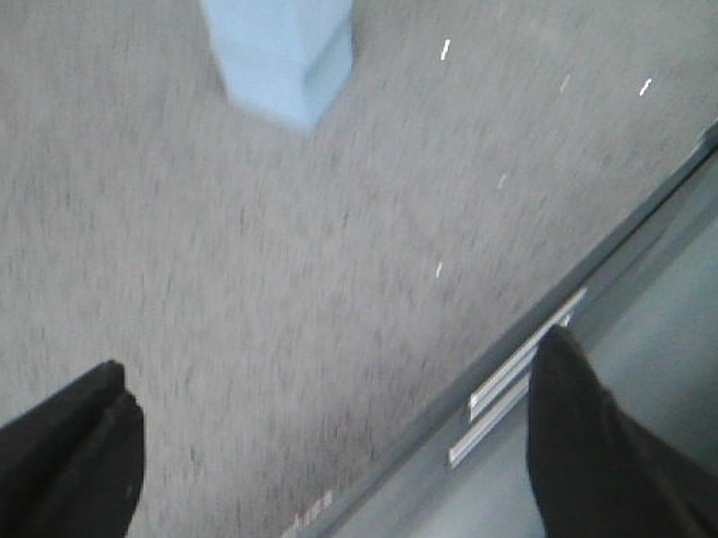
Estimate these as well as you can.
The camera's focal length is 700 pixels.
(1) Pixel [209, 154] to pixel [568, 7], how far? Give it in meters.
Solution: 0.263 m
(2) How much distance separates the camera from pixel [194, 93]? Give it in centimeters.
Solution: 46.0 cm
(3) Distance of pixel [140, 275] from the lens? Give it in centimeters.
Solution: 39.9 cm
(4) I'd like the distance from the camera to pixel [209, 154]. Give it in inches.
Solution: 17.2 in
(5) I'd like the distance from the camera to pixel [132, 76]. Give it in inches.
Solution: 18.5 in
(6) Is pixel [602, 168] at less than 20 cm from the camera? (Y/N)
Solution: N
